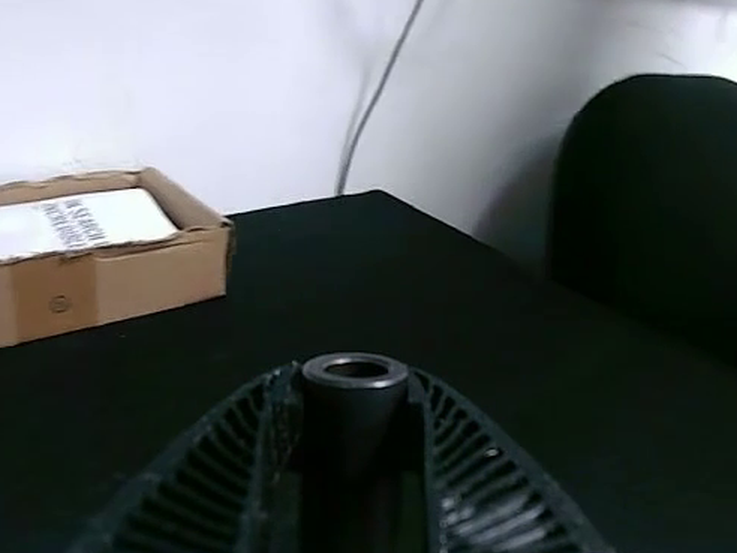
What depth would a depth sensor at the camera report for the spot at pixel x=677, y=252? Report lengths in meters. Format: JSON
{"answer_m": 0.81}
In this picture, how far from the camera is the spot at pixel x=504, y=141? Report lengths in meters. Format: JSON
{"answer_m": 0.82}
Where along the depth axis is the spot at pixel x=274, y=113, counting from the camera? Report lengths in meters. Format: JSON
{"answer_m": 0.57}
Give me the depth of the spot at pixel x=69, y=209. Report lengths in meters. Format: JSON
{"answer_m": 0.44}
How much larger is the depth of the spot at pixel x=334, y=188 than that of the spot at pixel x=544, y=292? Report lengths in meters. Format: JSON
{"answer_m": 0.12}
